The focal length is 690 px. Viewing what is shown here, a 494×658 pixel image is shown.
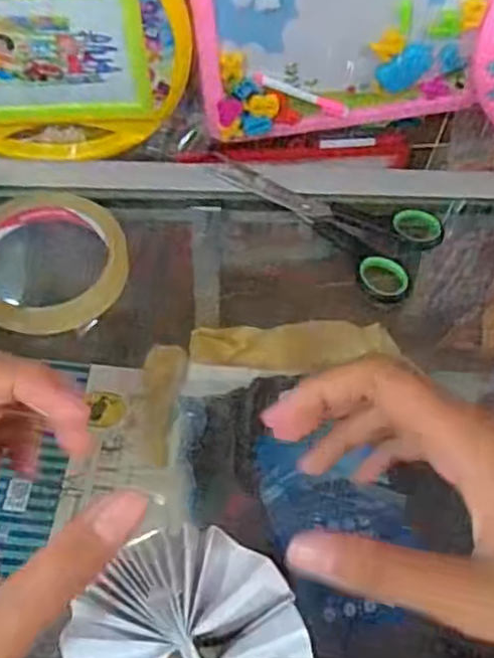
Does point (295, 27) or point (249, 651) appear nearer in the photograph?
point (249, 651)

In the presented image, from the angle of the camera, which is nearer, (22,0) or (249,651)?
(249,651)

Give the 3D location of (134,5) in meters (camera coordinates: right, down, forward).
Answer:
(-0.098, -0.282, 0.597)

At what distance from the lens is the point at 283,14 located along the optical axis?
640mm

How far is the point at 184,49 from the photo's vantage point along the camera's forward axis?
648mm

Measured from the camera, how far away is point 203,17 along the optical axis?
2.070ft

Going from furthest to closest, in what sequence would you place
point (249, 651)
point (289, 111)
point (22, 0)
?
point (289, 111), point (22, 0), point (249, 651)

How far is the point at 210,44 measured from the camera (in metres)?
0.654

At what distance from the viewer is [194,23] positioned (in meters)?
0.634

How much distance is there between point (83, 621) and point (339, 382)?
6.57 inches

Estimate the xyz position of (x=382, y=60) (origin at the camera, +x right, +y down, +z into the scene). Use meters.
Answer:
(0.139, -0.274, 0.694)

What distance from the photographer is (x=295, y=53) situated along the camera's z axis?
0.677 meters

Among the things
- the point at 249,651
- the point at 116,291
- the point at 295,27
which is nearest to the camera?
the point at 249,651

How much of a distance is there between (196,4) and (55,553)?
55.6cm

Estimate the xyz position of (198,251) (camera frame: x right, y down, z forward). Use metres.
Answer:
(-0.047, -0.077, 0.678)

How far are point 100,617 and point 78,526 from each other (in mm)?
135

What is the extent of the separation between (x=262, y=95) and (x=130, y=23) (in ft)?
0.511

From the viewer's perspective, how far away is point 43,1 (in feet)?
1.949

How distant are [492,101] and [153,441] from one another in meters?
0.501

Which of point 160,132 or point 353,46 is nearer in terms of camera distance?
point 353,46

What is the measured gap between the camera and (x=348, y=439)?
10.54 inches

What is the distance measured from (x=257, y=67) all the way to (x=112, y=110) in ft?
0.497

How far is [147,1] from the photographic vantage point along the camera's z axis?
1.950 feet
